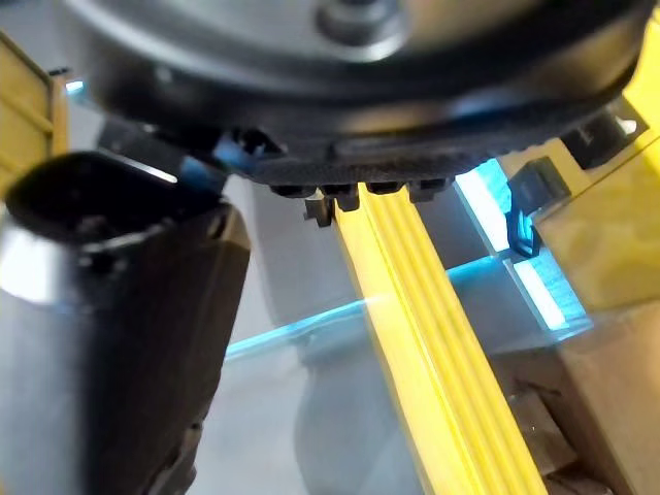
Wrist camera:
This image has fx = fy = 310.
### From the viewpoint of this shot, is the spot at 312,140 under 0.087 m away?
yes

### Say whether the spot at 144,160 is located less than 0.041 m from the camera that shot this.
no

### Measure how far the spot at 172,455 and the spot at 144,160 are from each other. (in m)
0.068

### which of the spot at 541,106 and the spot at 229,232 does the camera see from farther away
spot at 229,232

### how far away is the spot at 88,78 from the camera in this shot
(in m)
0.048

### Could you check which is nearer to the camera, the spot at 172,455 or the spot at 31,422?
spot at 31,422

